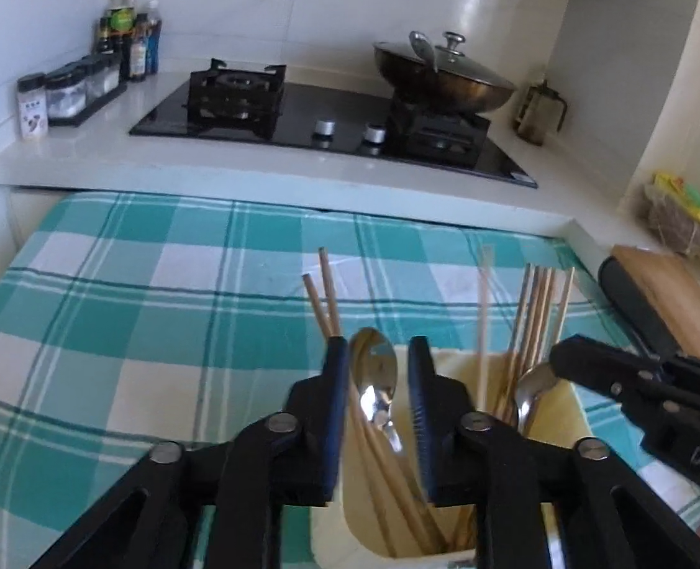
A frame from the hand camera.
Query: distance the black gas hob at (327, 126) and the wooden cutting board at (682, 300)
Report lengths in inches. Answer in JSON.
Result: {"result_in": 25.8}
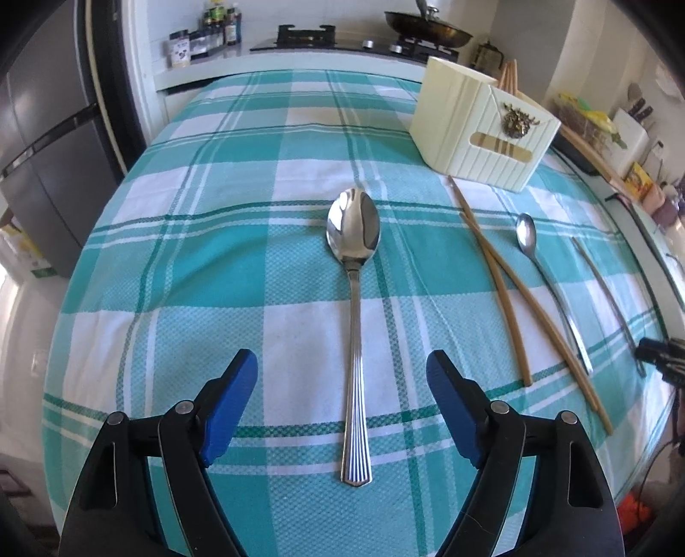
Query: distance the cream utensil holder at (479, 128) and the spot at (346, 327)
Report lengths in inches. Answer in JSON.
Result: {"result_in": 9.6}
